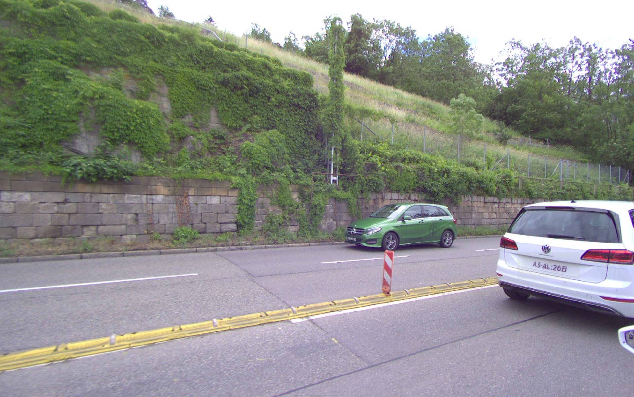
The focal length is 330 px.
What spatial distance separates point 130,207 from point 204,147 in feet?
10.7

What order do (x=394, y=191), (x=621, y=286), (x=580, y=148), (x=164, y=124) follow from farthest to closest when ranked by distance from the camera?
1. (x=580, y=148)
2. (x=394, y=191)
3. (x=164, y=124)
4. (x=621, y=286)

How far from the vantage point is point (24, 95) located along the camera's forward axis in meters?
9.40

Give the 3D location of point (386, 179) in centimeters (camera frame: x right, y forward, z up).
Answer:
(294, 1429, 89)

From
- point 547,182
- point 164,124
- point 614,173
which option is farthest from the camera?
point 614,173

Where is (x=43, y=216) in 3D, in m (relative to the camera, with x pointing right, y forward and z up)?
(-7.13, 8.42, -0.38)

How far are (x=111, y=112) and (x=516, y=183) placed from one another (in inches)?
809

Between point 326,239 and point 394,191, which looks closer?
point 326,239

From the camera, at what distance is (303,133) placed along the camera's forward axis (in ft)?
47.8

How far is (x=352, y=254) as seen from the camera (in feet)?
30.4

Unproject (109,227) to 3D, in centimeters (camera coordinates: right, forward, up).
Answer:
(-592, 917, -71)

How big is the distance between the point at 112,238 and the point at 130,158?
2581mm

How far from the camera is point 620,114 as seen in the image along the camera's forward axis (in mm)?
32042

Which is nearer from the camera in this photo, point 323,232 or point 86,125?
point 86,125

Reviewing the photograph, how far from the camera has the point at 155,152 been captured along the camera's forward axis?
35.7 ft

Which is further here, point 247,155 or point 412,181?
point 412,181

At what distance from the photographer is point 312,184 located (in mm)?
13059

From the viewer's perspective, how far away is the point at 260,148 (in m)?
12.2

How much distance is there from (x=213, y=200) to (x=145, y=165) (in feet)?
7.37

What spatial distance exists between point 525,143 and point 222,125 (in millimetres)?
33461

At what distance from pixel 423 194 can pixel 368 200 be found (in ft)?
10.6

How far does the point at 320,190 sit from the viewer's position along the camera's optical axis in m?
12.7

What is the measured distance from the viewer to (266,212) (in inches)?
474
